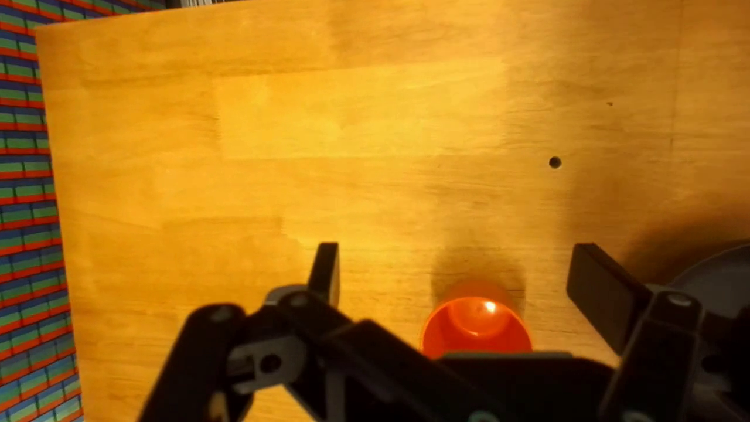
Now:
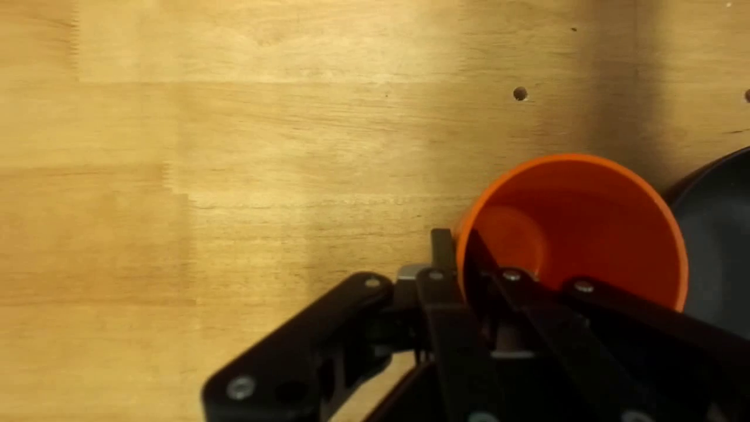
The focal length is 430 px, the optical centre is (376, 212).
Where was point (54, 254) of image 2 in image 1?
[219, 275]
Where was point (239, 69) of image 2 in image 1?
[328, 147]
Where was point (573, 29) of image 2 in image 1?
[609, 103]
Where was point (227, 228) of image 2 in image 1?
hidden
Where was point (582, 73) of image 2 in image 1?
[614, 143]
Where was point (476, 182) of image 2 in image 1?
[512, 236]
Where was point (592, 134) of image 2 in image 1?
[621, 198]
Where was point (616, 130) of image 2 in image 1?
[645, 194]
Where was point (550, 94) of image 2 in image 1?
[583, 163]
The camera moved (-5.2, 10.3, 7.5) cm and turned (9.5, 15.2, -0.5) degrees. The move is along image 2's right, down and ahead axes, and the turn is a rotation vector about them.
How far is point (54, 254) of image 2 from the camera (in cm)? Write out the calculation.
Same point in image 1: (219, 275)
Lens distortion: small
Without the rotation = (219, 275) rotated by (-9.5, -15.2, 0.5) degrees = (60, 365)
Disparity in y = 365 - 254 = 111 px
Pixels from centre = 365 - 212 = 153 px
Depth = (focal length · move down - pixels from centre · move ahead) / disparity = (430 · 10.3 - 153 · 7.5) / 111 = (4429 - 1147.5) / 111 = 3281.5 / 111 = 29.6 cm
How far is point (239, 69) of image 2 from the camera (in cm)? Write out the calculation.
Same point in image 1: (328, 147)
Lens distortion: small
Without the rotation = (328, 147) rotated by (-9.5, -15.2, 0.5) degrees = (207, 216)
Disparity in y = 216 - 69 = 147 px
Pixels from centre = 216 - 212 = 4 px
Depth = (focal length · move down - pixels from centre · move ahead) / disparity = (430 · 10.3 - 4 · 7.5) / 147 = (4429 - 30) / 147 = 4399 / 147 = 29.9 cm
